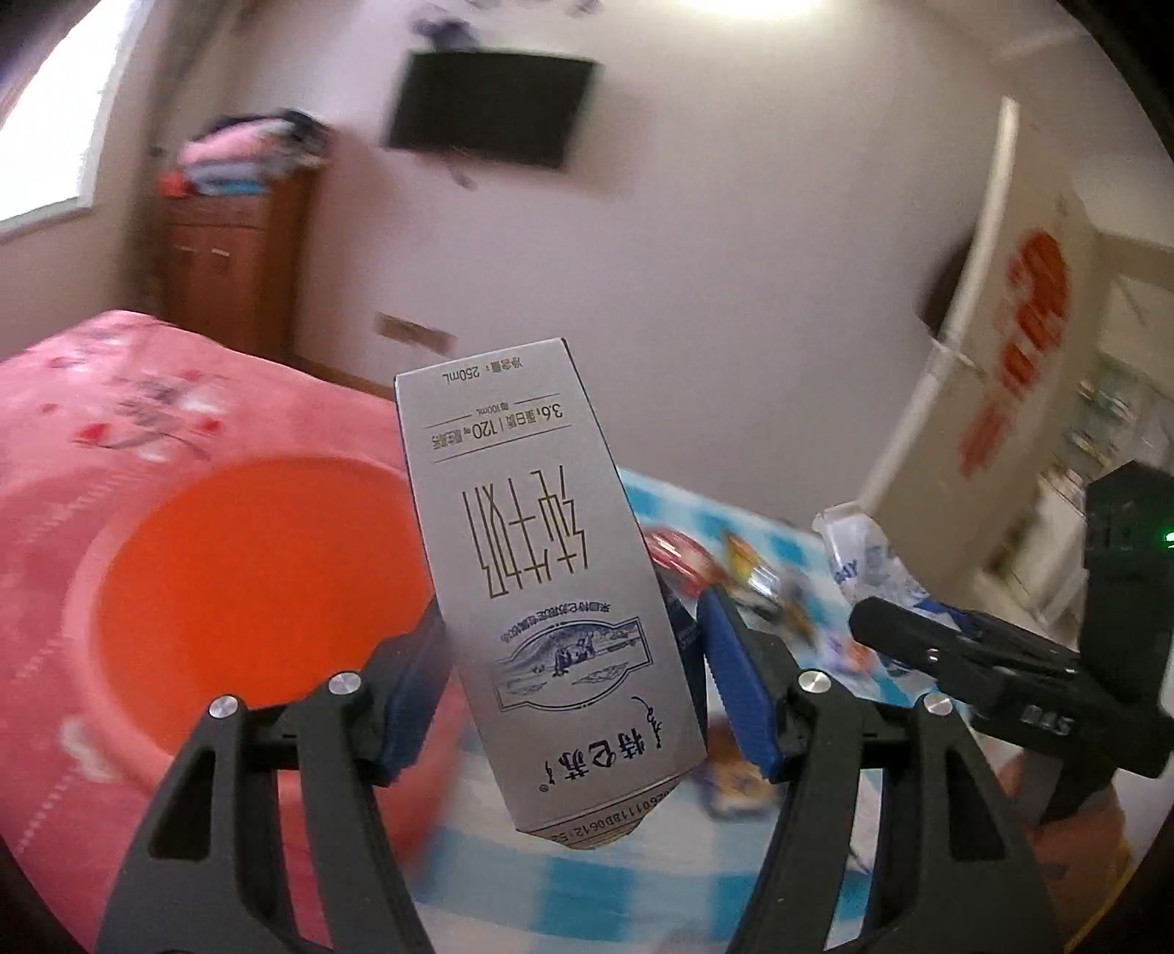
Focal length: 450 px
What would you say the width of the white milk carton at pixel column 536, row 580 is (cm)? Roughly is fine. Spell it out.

Five centimetres

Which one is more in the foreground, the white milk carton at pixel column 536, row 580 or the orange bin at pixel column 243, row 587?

The white milk carton

